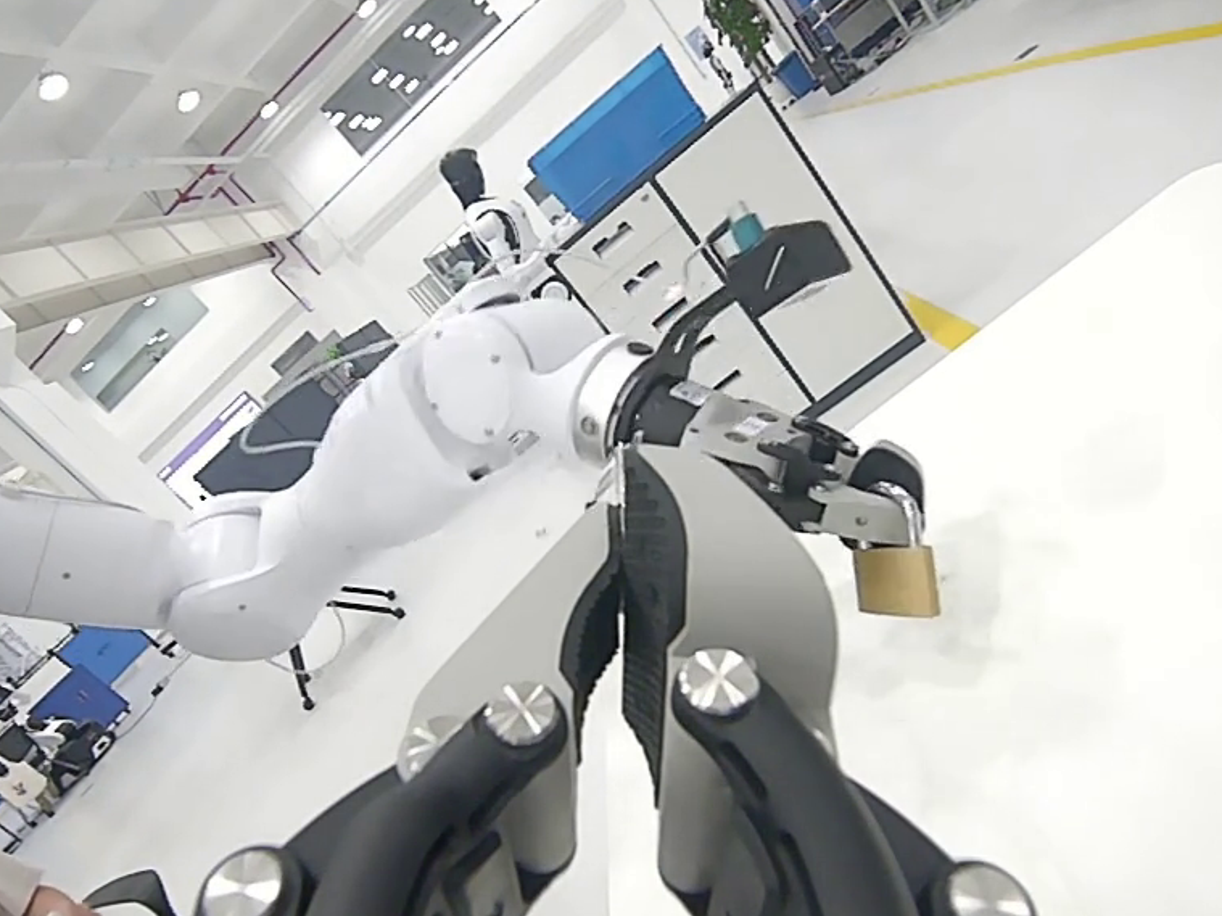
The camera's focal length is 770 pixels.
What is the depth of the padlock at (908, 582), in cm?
37.5
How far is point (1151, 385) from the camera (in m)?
0.42
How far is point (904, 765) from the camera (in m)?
0.36
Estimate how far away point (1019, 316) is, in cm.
56.8
